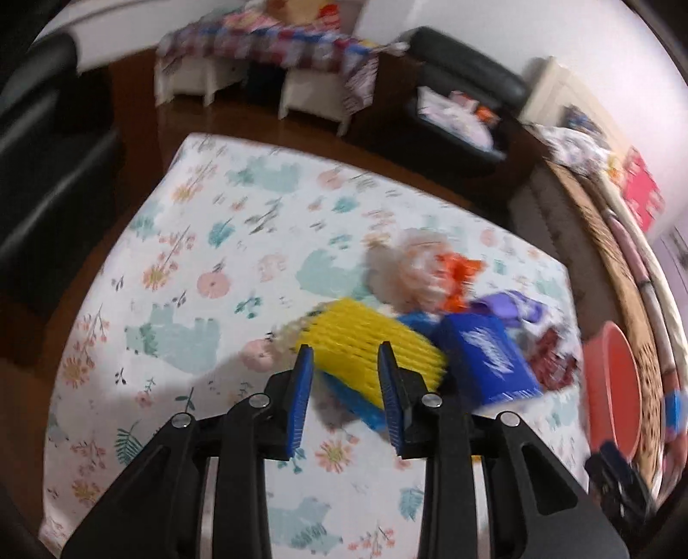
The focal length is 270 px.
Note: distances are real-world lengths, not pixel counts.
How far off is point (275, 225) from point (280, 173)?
0.062 meters

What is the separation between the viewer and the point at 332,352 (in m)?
0.137

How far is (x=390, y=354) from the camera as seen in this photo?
0.108 metres

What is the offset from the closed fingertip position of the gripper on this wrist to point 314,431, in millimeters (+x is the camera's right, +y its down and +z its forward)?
(-17, 49, 3)

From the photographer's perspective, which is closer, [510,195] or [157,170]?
[157,170]

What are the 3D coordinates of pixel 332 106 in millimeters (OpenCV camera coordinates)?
(-61, -895, 1125)

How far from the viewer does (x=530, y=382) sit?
0.401ft

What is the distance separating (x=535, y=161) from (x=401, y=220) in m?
1.239

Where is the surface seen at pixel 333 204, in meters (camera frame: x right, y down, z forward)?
(-0.010, -0.071, 0.228)

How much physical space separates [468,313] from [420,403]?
113mm

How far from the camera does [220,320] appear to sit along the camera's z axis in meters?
0.152

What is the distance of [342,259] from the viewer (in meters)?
0.202

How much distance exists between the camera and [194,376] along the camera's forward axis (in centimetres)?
12.9

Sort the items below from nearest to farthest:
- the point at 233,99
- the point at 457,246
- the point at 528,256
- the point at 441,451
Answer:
the point at 441,451 < the point at 457,246 < the point at 528,256 < the point at 233,99

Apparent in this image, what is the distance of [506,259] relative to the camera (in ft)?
0.868

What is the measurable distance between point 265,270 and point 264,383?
7.7cm

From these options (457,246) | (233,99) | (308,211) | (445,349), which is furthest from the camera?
(233,99)

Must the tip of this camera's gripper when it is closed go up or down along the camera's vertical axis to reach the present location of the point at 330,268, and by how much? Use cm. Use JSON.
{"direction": "up", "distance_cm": 4.6}

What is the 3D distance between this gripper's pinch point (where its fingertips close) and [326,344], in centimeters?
1.4

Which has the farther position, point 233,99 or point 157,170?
point 233,99

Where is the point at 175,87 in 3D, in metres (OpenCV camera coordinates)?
(-1.079, -1.249, 1.071)

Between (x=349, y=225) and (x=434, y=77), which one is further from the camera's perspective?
(x=434, y=77)

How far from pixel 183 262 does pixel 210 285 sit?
29 mm

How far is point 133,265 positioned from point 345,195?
0.190 metres

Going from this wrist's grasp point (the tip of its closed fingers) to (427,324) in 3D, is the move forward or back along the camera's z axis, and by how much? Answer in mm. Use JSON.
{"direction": "forward", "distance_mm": 46}

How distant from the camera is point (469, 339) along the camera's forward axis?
0.146 meters

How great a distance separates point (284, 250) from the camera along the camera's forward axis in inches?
7.53
